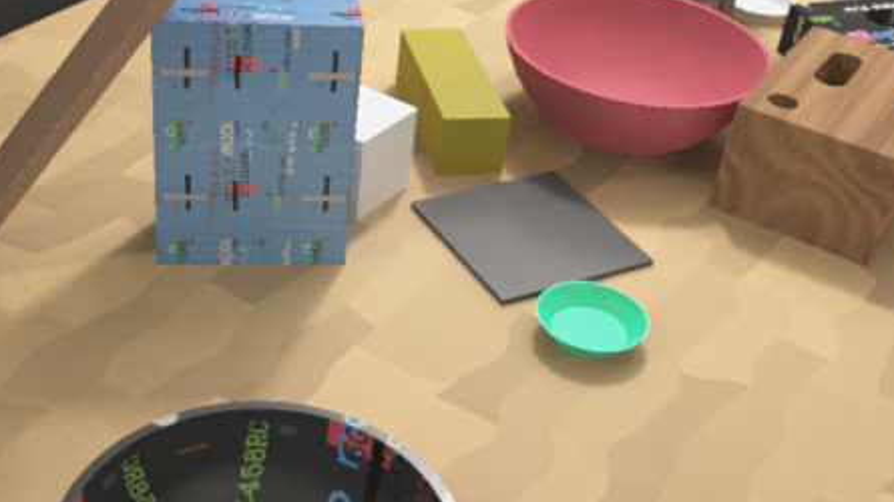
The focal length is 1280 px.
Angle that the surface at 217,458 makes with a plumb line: 17°
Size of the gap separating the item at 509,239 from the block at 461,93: 13 millimetres
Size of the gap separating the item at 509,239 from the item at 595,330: 12 millimetres
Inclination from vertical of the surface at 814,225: 0°
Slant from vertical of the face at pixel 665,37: 29°
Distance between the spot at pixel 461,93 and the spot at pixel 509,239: 105 millimetres
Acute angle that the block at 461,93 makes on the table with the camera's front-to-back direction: 19°
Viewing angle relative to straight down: 55°
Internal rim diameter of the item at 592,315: 53 millimetres
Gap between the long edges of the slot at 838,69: 19 millimetres
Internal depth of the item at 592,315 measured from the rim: 10 millimetres
